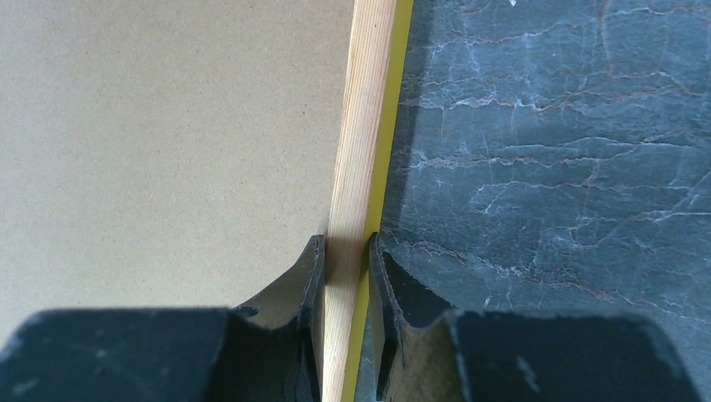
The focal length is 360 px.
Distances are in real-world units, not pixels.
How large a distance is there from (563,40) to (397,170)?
0.070 m

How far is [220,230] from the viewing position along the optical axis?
176mm

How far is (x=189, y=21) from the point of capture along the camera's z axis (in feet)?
0.532

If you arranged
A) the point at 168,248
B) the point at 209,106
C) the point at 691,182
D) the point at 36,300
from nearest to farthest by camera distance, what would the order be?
the point at 691,182
the point at 209,106
the point at 168,248
the point at 36,300

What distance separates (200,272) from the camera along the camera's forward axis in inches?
7.31

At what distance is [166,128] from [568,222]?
180 millimetres

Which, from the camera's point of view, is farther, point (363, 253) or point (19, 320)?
point (19, 320)

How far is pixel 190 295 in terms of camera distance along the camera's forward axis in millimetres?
191

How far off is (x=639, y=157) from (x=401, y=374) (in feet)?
0.359

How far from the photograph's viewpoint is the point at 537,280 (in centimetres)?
13.3

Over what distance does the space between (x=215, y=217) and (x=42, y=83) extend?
13.7cm

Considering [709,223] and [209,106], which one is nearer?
[709,223]

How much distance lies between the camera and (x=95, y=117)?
0.194 metres

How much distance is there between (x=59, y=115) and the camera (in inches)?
8.05

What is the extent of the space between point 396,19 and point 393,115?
34 millimetres

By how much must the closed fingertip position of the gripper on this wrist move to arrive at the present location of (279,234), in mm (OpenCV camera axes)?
(-32, -2, 15)

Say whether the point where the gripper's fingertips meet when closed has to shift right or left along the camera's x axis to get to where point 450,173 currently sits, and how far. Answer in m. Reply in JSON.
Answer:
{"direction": "right", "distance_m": 0.038}

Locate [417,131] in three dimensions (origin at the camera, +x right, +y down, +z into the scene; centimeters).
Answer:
(2.4, -2.7, 13.9)

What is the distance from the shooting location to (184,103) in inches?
6.72

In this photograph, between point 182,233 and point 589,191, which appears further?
point 182,233

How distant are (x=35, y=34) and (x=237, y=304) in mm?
188

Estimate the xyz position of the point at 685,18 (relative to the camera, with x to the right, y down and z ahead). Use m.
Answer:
(0.097, -0.054, 0.105)

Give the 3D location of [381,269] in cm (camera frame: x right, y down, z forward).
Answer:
(0.8, 1.9, 10.3)

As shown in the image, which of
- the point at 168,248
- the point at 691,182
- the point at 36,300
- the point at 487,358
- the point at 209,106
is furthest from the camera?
the point at 36,300

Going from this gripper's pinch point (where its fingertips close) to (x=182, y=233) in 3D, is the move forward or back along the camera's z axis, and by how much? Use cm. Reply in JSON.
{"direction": "forward", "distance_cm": 3.6}

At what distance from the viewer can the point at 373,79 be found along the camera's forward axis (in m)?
0.132

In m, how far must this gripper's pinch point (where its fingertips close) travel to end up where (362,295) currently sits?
0.023
